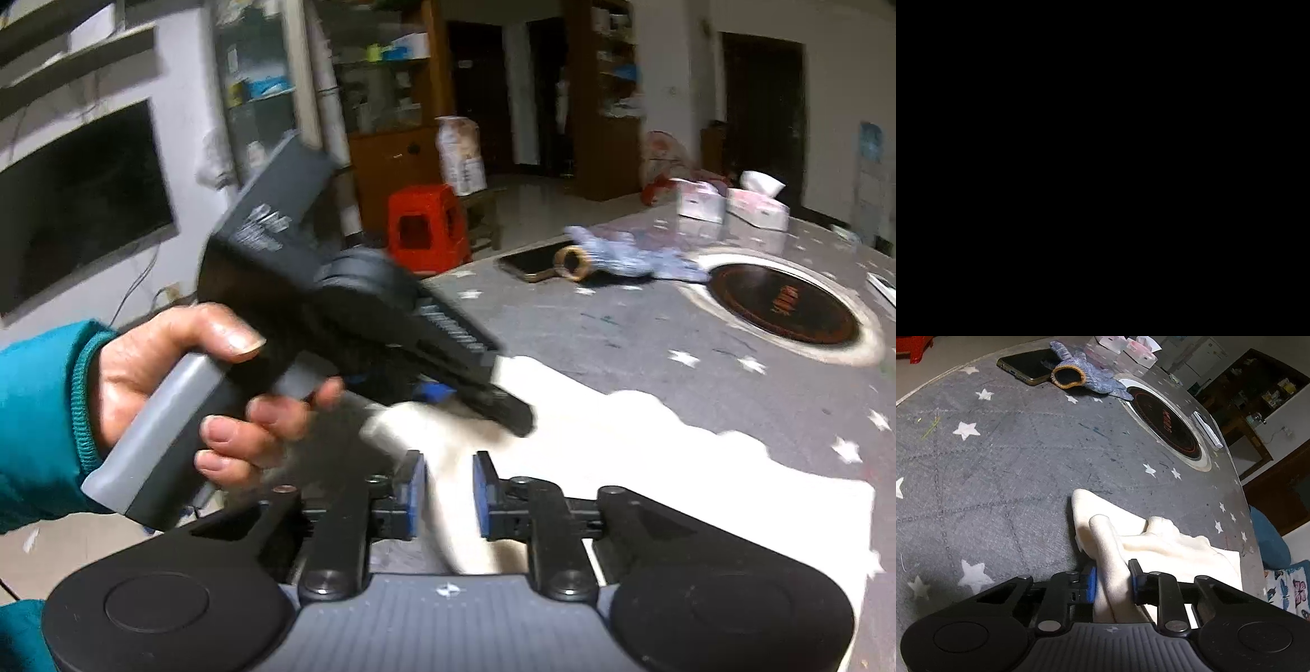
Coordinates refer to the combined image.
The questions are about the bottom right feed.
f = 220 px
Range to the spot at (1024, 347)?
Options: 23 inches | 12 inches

12 inches

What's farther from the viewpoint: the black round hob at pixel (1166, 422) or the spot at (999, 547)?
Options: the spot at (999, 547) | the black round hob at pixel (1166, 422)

the black round hob at pixel (1166, 422)

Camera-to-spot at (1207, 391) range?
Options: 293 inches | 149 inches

149 inches

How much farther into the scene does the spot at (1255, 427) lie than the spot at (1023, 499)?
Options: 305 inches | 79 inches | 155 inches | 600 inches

79 inches

